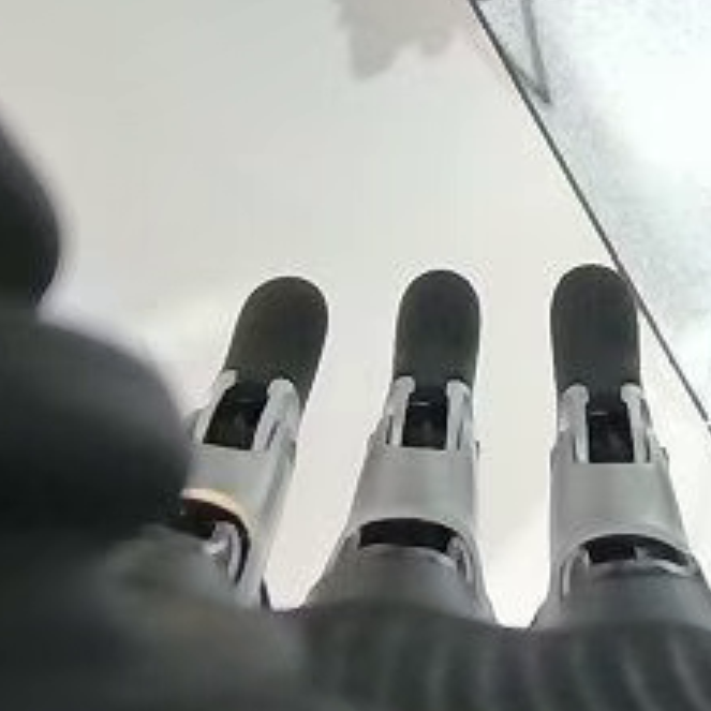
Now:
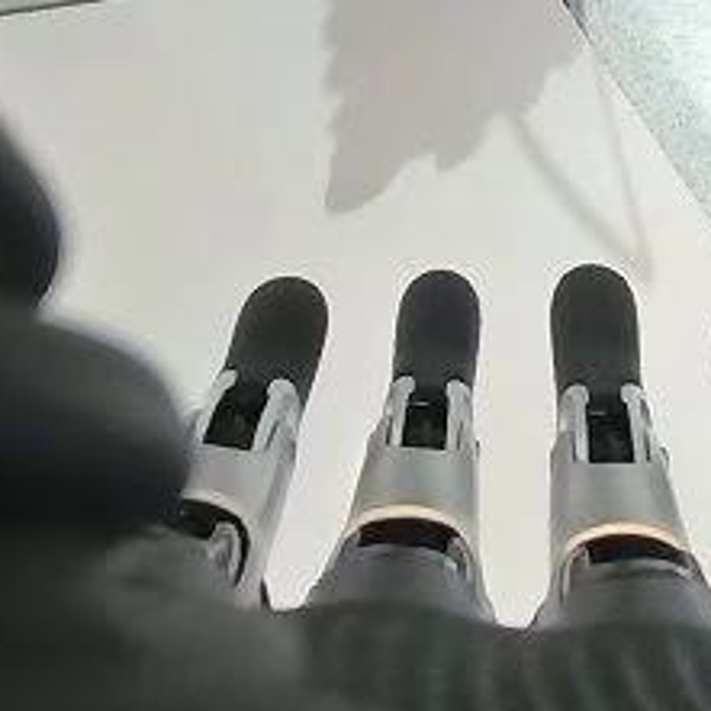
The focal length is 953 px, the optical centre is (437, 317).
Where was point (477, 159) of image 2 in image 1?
[297, 41]
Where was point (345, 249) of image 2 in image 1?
[122, 91]
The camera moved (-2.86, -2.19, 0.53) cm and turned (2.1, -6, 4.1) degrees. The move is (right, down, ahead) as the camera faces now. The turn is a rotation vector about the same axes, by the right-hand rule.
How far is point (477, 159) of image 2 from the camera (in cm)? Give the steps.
Match in image 1: (297, 41)
Lens distortion: small
Without the rotation = (297, 41) rotated by (-2.1, 6, -4.1) degrees = (381, 88)
Shift in x = 381 − 477 = -96 px
Pixels from centre = 381 − 437 = -56 px
Depth = (focal length × move right − pixels from centre × move ahead) / shift = (953 × (-2.86) − (-56) × 0.53) / (-96) = (-2725.58 − (-29.68)) / (-96) = -2695.9 / (-96) = 28.1 cm
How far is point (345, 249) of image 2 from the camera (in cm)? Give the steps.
Match in image 1: (122, 91)
Lens distortion: small
Without the rotation = (122, 91) rotated by (-2.1, 6, -4.1) degrees = (218, 152)
Shift in x = 218 − 345 = -127 px
Pixels from centre = 218 − 437 = -219 px
Depth = (focal length × move right − pixels from centre × move ahead) / shift = (953 × (-2.86) − (-219) × 0.53) / (-127) = (-2725.58 − (-116.07)) / (-127) = -2609.51 / (-127) = 20.5 cm
